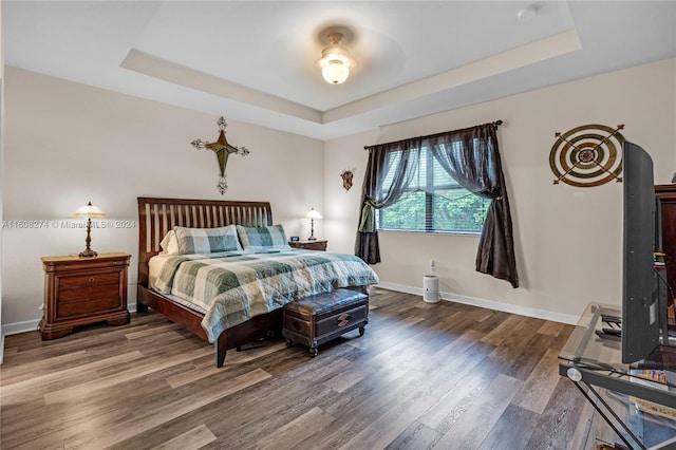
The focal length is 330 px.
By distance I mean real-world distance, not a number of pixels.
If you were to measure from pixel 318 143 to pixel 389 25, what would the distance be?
3.39 m

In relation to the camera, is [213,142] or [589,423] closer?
[589,423]

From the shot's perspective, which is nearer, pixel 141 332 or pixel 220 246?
pixel 141 332

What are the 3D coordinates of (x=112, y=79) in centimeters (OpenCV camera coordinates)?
(-237, -153, 342)

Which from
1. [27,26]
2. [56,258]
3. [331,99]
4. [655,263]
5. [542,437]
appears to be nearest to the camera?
[655,263]

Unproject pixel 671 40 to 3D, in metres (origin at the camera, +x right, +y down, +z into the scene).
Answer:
(2.78, -1.54, 2.71)

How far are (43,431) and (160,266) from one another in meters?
1.93

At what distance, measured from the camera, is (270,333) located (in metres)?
2.86

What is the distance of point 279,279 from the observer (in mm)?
2885

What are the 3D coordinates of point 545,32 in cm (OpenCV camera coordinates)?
(180, -168, 283)

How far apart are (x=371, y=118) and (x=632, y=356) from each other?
4.21m

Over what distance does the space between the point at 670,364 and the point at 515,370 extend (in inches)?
59.4

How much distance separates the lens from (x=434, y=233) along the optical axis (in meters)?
4.61

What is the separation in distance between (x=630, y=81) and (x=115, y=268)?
5471mm

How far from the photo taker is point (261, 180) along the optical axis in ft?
17.0

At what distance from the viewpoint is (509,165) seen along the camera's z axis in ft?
12.9

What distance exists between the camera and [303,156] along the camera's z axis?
5770mm

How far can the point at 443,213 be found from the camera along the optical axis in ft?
14.9

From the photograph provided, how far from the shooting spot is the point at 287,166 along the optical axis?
218 inches

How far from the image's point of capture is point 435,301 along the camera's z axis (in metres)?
4.36

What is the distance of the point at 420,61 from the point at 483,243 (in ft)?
7.30

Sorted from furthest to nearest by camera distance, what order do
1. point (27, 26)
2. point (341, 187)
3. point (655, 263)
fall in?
point (341, 187), point (27, 26), point (655, 263)

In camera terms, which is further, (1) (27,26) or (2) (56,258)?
(2) (56,258)
